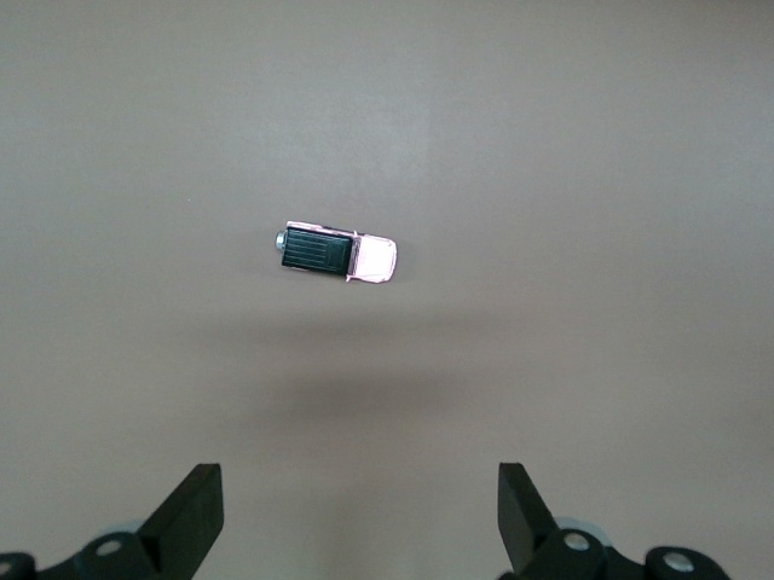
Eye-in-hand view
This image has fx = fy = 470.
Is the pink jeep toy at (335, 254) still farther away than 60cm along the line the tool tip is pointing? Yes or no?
no

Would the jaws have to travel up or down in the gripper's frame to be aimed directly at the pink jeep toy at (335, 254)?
up

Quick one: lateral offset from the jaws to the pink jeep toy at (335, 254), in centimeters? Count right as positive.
-4.8

